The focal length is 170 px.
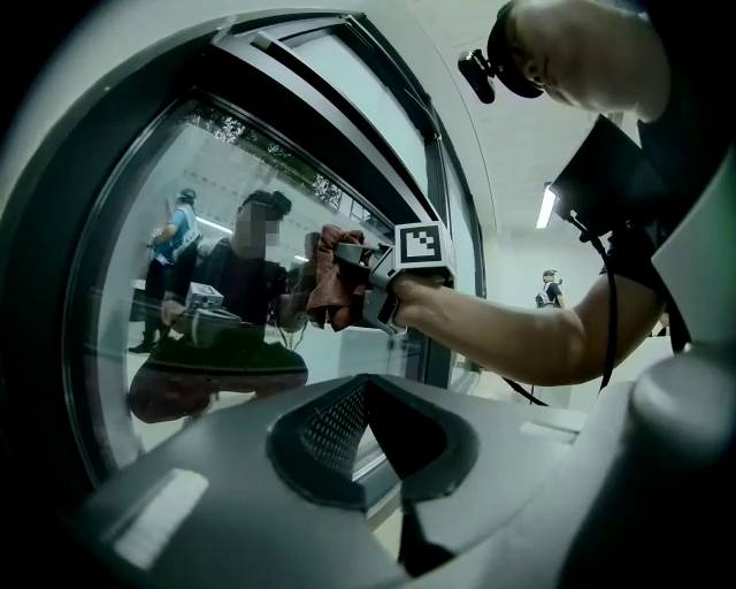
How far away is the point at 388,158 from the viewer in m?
0.373

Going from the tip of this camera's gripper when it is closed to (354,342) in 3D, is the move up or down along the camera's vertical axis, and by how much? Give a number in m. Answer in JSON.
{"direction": "down", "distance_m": 0.085}

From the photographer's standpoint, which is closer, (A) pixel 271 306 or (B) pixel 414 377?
(A) pixel 271 306

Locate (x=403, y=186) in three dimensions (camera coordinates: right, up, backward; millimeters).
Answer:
(94, 279, -417)

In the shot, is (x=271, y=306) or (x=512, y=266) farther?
(x=512, y=266)

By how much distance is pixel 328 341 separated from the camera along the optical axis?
1.297 feet

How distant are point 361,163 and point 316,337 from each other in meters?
0.395

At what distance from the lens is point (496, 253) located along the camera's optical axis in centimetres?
278.3

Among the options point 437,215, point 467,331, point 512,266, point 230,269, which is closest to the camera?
point 467,331

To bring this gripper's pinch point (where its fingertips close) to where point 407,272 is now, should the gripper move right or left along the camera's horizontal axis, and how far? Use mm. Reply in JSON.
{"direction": "right", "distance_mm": 44}

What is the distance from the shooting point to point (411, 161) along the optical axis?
656 mm

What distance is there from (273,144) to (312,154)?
0.084m

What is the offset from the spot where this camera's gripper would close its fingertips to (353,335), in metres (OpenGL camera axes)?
(-0.046, -0.065, -0.347)

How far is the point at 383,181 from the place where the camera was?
365mm

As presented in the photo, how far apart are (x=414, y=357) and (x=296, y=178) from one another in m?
0.756

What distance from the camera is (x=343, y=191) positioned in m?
0.401

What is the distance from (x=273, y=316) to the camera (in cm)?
30.7

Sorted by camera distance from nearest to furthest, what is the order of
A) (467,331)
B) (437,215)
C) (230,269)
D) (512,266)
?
(467,331) → (230,269) → (437,215) → (512,266)

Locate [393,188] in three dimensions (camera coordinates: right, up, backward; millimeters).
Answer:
(63, 251, -383)

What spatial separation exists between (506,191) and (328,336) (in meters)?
3.258

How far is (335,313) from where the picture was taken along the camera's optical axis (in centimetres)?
30.2

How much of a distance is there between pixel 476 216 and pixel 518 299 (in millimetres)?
1599

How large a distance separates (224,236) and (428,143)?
3.889 ft

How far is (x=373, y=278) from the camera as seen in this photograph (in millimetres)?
236

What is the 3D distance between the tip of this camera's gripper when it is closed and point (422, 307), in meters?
0.129

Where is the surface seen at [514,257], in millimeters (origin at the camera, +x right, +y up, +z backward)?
(2709, 634, -2615)

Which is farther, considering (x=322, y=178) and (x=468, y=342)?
(x=322, y=178)
